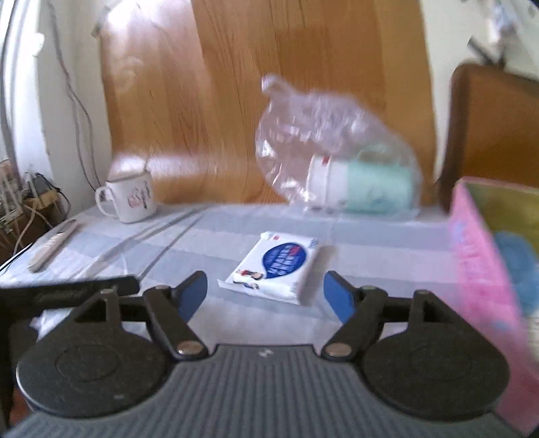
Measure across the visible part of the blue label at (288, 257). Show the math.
Actual span ≈ 4.6 cm
Opposite edges: (262, 264), (306, 254)
Apparent span = √((306 - 262)² + (264 - 254)²) = 45 px
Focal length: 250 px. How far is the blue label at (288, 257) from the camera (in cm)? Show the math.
Depth = focal length · actual span / apparent span = 250 · 4.6 / 45 = 25.6 cm
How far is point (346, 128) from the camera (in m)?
0.348
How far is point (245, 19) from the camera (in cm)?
34.5
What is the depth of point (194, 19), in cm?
36.7
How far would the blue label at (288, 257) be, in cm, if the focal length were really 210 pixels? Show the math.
Depth = focal length · actual span / apparent span = 210 · 4.6 / 45 = 21.5 cm
